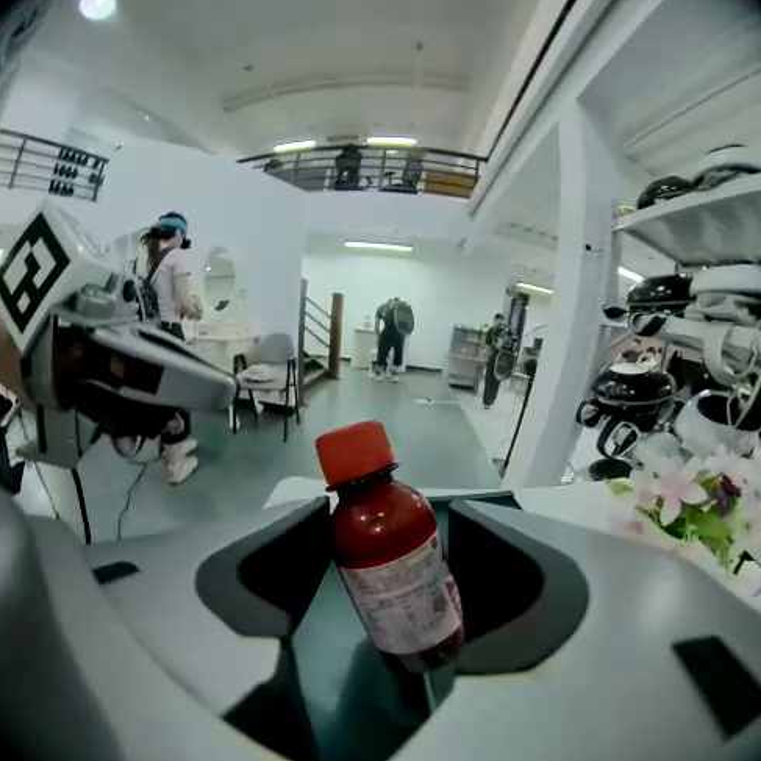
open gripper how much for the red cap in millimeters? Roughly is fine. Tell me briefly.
Maybe 28 millimetres.
